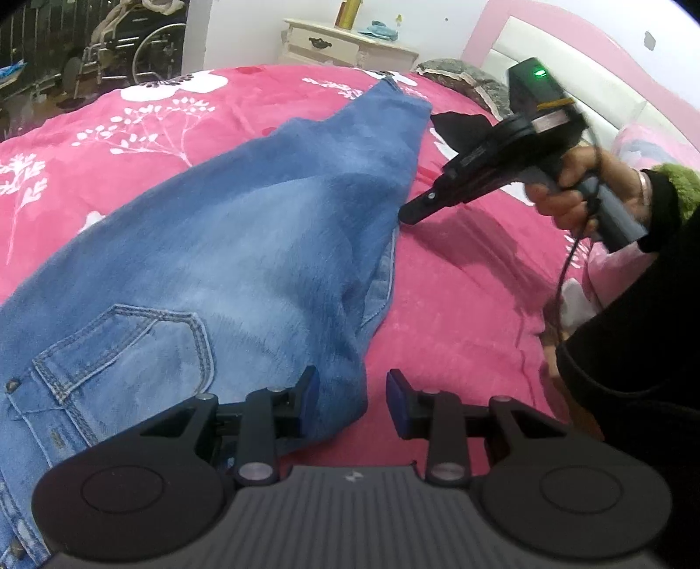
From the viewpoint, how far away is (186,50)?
115.3 centimetres

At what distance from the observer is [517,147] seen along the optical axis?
7.70 inches

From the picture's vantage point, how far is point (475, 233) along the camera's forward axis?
0.35m

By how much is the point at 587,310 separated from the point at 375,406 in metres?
0.33

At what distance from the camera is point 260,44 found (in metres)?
1.21

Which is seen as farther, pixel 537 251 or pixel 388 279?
pixel 537 251

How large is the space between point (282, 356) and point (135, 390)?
0.08 metres

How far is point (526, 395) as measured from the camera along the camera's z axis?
23.1cm

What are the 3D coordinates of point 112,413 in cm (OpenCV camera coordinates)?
(-12.3, 5.8, 12.7)

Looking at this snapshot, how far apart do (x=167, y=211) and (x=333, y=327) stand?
0.495 ft

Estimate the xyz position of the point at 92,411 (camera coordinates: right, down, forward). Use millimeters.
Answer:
(-135, 58, 122)

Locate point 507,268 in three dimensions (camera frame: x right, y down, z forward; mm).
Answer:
(170, -35, 329)

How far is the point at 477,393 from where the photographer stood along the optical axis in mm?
214

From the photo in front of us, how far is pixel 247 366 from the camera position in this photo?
0.16m

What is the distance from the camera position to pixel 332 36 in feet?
3.59

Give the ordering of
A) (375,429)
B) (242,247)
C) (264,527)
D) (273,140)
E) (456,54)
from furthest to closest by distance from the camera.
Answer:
(456,54) > (273,140) > (242,247) > (375,429) > (264,527)

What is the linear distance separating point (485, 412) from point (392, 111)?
0.52 meters

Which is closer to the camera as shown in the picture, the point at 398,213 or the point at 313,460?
the point at 313,460

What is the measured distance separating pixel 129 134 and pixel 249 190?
8.89 inches

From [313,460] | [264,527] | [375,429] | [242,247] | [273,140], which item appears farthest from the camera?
[273,140]

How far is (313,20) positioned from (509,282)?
1.75 meters

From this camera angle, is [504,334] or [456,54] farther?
[456,54]

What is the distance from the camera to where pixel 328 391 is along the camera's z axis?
164mm
